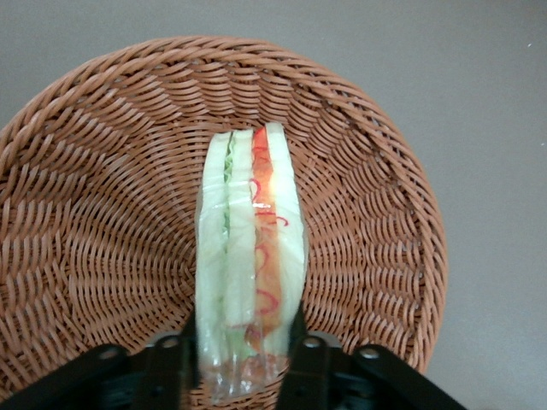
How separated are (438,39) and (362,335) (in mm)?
234

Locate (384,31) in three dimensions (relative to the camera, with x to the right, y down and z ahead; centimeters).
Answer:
(8.3, -13.6, 25.1)

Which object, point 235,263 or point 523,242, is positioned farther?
point 523,242

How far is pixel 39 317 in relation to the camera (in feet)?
0.722

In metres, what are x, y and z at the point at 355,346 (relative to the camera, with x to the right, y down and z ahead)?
(0.060, 0.104, 0.251)

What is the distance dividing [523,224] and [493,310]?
0.077 meters

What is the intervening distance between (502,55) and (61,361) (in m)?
0.396

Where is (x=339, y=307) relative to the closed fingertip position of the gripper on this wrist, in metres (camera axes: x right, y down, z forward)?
(0.060, 0.022, 0.087)

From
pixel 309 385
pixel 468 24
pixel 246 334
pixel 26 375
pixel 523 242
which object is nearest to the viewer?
pixel 309 385

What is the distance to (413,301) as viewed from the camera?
0.721ft

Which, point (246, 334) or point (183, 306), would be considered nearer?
point (246, 334)

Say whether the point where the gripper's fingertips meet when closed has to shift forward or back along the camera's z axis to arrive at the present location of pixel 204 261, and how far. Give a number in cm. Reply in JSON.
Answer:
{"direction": "back", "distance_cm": 2.8}

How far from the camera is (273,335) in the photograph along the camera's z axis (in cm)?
13.0

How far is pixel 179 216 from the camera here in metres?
0.237

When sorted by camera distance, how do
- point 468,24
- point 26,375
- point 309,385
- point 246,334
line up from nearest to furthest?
point 309,385
point 246,334
point 26,375
point 468,24

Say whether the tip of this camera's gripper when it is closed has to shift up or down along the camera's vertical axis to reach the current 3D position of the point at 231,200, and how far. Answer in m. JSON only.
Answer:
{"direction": "up", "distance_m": 0.056}

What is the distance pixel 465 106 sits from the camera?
26.2cm

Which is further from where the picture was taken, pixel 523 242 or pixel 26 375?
pixel 523 242

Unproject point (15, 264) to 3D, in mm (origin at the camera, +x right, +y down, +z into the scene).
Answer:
(-165, 35, 209)

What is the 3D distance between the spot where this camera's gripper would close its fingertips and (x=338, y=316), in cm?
10.9

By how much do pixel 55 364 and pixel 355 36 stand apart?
0.315m

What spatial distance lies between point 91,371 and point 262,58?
170 millimetres

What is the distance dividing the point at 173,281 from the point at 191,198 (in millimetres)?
61

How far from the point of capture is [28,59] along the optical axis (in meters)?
0.230

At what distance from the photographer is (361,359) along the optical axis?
10.6cm

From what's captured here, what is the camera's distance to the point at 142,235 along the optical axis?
0.235 m

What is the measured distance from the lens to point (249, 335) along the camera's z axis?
12.8 centimetres
